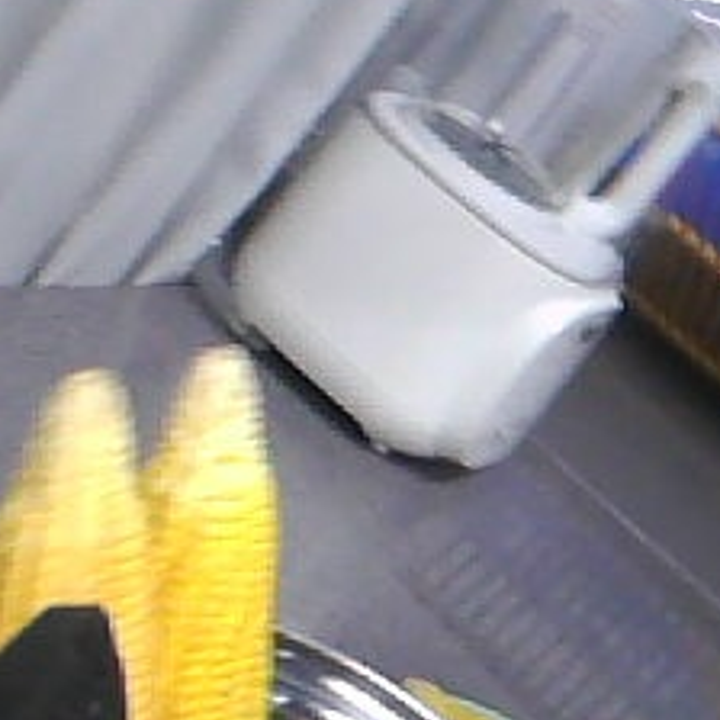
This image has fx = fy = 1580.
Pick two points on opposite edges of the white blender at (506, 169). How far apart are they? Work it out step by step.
Real size ≈ 21.0 cm
Edge pixels: (366, 64), (621, 255)
Apparent size = √((621 - 366)² + (255 - 64)²) = 319 px
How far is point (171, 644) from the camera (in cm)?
38.1
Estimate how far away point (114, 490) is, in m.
0.353
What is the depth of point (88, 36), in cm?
75.0
